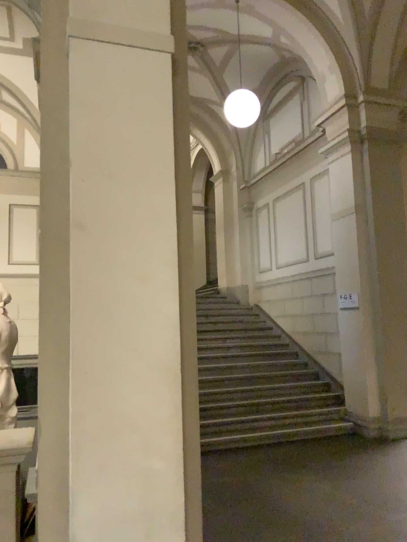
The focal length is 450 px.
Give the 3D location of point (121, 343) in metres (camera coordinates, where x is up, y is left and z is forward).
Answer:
(-0.37, 0.42, 2.26)

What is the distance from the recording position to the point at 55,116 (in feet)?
7.98

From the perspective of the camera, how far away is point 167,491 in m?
2.24

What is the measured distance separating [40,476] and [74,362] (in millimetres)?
603

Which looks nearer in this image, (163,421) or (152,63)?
(163,421)

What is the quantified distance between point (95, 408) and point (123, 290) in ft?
1.95

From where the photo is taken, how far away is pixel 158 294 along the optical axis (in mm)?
2336

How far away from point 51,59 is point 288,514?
3.71 meters

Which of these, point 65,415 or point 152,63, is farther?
point 152,63

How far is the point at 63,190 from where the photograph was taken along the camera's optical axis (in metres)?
2.40

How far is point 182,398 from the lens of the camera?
241 centimetres

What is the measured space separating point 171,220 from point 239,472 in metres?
3.31

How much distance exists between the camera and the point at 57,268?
7.73 feet

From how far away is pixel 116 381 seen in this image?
7.31 feet

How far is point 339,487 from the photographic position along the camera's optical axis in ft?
13.5

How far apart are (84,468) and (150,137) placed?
1.70 m

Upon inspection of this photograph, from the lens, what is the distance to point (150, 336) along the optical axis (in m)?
2.30

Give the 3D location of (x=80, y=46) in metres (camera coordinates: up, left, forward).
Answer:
(1.18, 0.65, 2.37)

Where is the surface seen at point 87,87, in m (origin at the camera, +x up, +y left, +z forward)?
(0.96, 0.62, 2.36)

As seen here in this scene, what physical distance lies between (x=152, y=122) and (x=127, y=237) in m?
0.65
